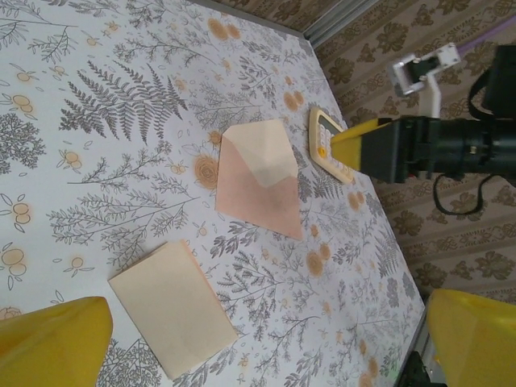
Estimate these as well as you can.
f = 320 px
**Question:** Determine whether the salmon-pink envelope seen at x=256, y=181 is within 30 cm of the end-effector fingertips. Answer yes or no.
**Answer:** No

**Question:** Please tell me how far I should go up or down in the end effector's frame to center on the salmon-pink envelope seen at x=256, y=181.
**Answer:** 10.9 cm down

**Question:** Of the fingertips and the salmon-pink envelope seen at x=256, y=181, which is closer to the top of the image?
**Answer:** The salmon-pink envelope seen at x=256, y=181

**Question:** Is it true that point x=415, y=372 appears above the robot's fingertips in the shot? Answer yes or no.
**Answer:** No

